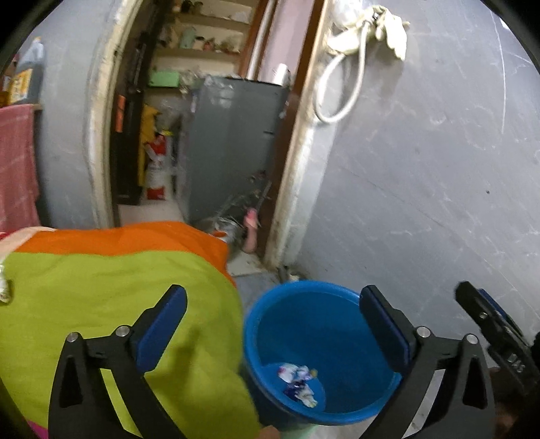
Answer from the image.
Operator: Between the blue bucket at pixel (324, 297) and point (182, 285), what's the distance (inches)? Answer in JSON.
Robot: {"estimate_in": 11.0}
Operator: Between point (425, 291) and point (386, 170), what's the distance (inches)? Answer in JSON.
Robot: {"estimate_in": 15.0}
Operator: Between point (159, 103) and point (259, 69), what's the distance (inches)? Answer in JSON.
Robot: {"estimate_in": 33.6}
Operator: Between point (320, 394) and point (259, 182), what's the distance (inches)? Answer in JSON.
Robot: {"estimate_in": 39.4}
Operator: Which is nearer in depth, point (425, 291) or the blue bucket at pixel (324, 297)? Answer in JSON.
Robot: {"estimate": "blue bucket at pixel (324, 297)"}
